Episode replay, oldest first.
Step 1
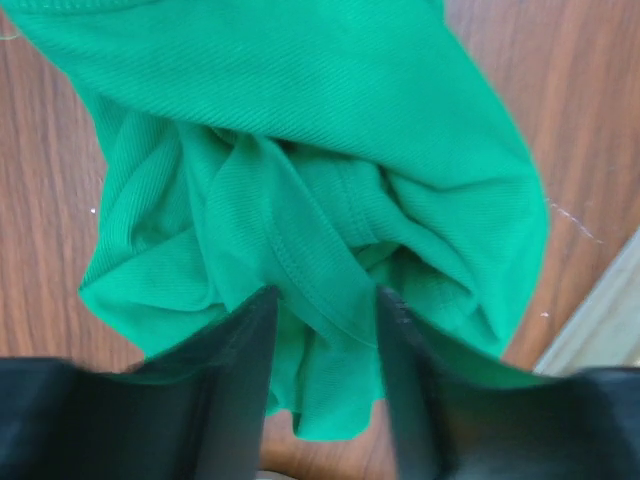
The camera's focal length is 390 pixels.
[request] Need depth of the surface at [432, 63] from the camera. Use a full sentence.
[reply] The distance from the camera to the surface at [432, 63] is 15.6 cm.
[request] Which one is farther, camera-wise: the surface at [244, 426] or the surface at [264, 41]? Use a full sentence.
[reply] Comparing how far the surface at [244, 426] and the surface at [264, 41] are from the camera, the farther is the surface at [264, 41].
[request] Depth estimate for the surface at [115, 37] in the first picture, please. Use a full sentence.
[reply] Looking through the camera, the surface at [115, 37] in the first picture is about 12.0 cm away.
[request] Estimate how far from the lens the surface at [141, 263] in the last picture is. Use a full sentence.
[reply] The depth of the surface at [141, 263] in the last picture is 17.1 cm.
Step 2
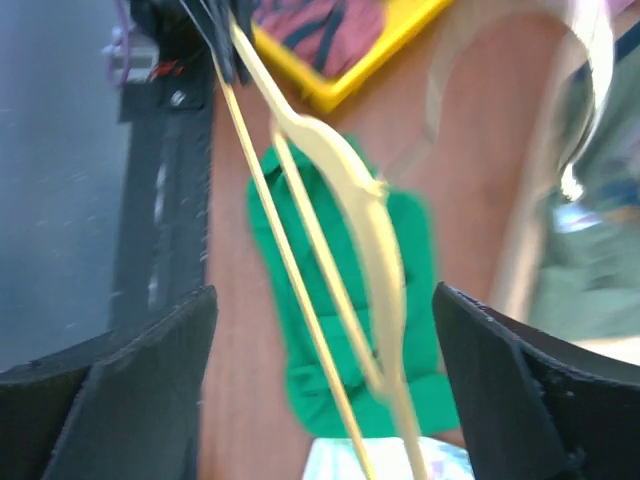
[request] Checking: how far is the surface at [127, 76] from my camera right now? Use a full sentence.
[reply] Relative to the camera, the surface at [127, 76] sits at a depth of 55.4 cm.
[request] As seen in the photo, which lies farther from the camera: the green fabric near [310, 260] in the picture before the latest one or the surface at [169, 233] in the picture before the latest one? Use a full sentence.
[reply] Comparing how far the green fabric near [310, 260] in the picture before the latest one and the surface at [169, 233] in the picture before the latest one are from the camera, the farther is the surface at [169, 233] in the picture before the latest one.
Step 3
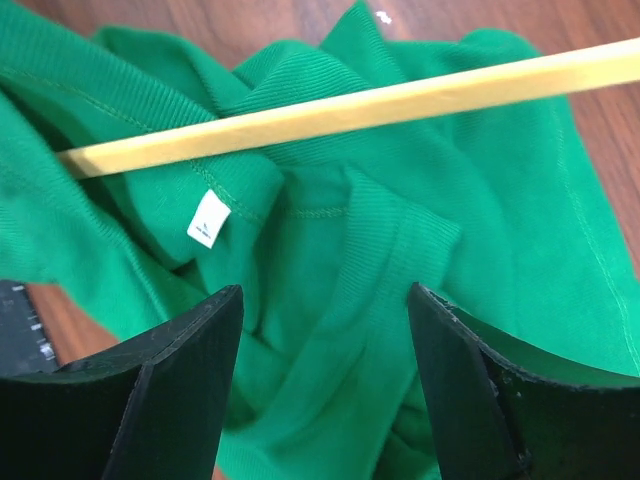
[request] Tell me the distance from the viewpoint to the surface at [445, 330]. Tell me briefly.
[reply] The surface at [445, 330] is at a depth of 10.2 cm.
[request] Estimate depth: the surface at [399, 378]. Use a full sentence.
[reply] The image puts the surface at [399, 378] at a depth of 15.6 cm.
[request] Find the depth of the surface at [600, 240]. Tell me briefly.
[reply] The depth of the surface at [600, 240] is 18.2 cm.
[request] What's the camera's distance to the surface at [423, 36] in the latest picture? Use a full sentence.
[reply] The distance from the camera to the surface at [423, 36] in the latest picture comes out to 18.7 cm.
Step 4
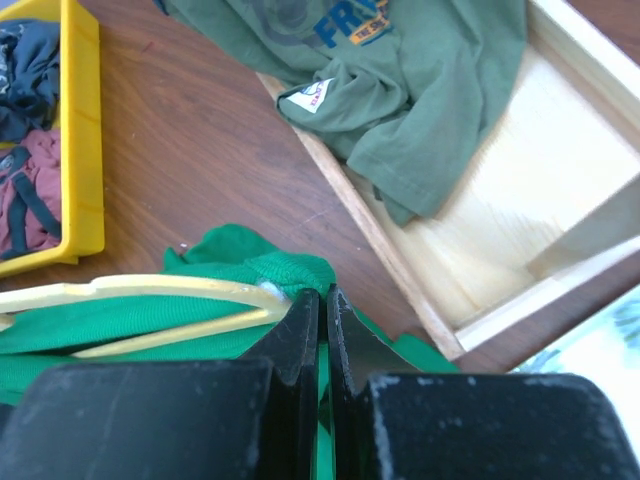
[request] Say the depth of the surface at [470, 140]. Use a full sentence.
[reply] Along the camera's viewing axis, the surface at [470, 140] is 33.9 cm out.
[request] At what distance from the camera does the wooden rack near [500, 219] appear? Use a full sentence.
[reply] The estimated depth of the wooden rack near [500, 219] from the camera is 34.3 cm.
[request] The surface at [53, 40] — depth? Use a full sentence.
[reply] The estimated depth of the surface at [53, 40] from the camera is 53.2 cm.
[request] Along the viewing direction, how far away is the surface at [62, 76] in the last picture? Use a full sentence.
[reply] The image puts the surface at [62, 76] in the last picture at a depth of 47.2 cm.
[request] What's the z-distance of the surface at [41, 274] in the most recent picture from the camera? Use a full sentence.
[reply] Relative to the camera, the surface at [41, 274] in the most recent picture sits at a depth of 52.0 cm.
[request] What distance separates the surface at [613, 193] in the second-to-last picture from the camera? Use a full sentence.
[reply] From the lens, the surface at [613, 193] in the second-to-last picture is about 18.4 cm away.
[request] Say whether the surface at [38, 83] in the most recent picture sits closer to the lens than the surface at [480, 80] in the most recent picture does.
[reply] no
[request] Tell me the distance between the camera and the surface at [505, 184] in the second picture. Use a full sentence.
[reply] Seen from the camera, the surface at [505, 184] in the second picture lies at a depth of 53.3 cm.
